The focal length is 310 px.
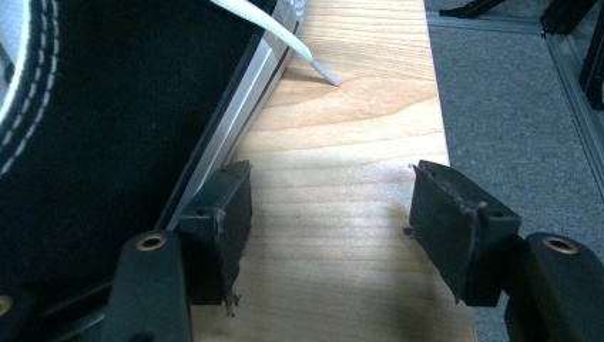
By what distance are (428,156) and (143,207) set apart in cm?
10.4

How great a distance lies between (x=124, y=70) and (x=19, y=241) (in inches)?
1.66

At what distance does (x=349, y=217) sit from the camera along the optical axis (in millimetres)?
114

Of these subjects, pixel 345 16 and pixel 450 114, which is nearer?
pixel 345 16

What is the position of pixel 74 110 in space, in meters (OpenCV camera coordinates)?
(-0.048, -0.013, 0.065)

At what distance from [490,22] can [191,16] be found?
4.373 feet

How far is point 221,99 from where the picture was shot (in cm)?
9.8

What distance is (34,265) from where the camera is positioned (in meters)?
0.065

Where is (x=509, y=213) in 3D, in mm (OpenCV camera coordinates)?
(45, 9, 66)

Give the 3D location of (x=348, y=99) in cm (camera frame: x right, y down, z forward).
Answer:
(2.1, -3.3, 13.9)

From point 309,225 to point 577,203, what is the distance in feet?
3.121

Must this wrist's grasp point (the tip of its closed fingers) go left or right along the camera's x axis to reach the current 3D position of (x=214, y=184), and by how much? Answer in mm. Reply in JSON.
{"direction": "left", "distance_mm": 32}

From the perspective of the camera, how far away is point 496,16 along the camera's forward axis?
111.3cm

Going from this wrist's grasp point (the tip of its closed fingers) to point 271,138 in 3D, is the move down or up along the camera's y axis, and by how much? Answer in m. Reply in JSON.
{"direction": "up", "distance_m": 0.022}

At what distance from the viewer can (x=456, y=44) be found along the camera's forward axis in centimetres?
104.6

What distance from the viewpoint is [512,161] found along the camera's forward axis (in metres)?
0.825

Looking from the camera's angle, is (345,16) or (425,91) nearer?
(425,91)

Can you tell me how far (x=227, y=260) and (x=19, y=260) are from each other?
0.040m

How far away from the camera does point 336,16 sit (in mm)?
168

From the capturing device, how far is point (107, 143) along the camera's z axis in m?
0.072

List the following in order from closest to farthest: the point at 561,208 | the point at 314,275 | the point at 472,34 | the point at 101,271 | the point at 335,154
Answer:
1. the point at 101,271
2. the point at 314,275
3. the point at 335,154
4. the point at 561,208
5. the point at 472,34

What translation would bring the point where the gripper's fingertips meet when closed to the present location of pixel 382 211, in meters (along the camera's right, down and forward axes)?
(0.021, 0.007, 0.003)

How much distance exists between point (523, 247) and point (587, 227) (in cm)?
93.8

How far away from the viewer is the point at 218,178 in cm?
8.4

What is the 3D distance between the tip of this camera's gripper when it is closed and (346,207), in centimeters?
1.0

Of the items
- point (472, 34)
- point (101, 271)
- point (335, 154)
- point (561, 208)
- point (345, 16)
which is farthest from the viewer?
point (472, 34)

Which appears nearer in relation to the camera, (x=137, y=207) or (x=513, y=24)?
(x=137, y=207)
